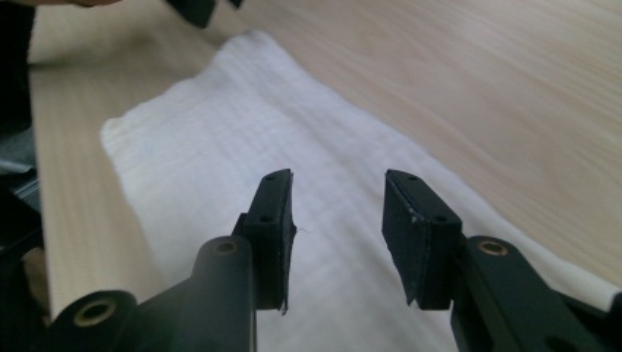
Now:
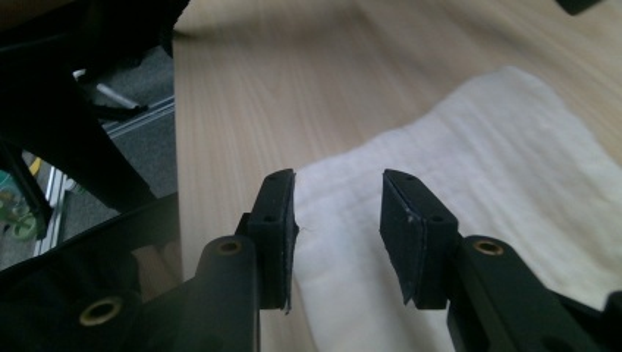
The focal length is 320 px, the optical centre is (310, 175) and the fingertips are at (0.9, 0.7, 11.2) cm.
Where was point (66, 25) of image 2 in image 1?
out of view
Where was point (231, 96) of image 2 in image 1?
[82, 99]
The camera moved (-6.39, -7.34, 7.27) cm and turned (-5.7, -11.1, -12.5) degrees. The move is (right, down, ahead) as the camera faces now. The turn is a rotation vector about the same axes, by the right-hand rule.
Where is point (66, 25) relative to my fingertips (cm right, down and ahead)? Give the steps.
Match in image 1: out of view, so can't triangulate
Estimated depth ≈ 22.9 cm
Right of the camera ≈ -17.6 cm
Down from the camera ≈ -10.9 cm
From the fingertips = (right, down, depth) - fingertips = (-17.6, -10.9, 22.9) - (0.9, 0.7, 11.2) = (-18.5, -11.6, 11.7) cm
Between the fingers? no
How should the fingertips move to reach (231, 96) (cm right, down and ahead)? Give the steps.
Match in image 1: (82, 99)
Lens distortion: small
Without the rotation = (82, 99) rotated by (5.7, 11.1, 12.5) degrees = (182, 36)
Shift in y = 36 - 96 = -60 px
Pixels from centre = 36 - 175 = -139 px
Depth = (focal length * move down - pixels from centre * move ahead) / shift = (320 * (-7.34) - (-139) * 7.27) / (-60) = (-2348.8 - (-1010.53)) / (-60) = -1338.27 / (-60) = 22.3 cm
Right of the camera = (x - centre x) * depth / focal length = (231 - 310) * 22.3 / 320 = -5.5 cm
Down from the camera = (y - centre y) * depth / focal length = (96 - 175) * 22.3 / 320 = -5.5 cm
From the fingertips = (right, down, depth) - fingertips = (-5.5, -5.5, 22.3) - (0.9, 0.7, 11.2) = (-6.4, -6.2, 11.1) cm
Between the fingers? no
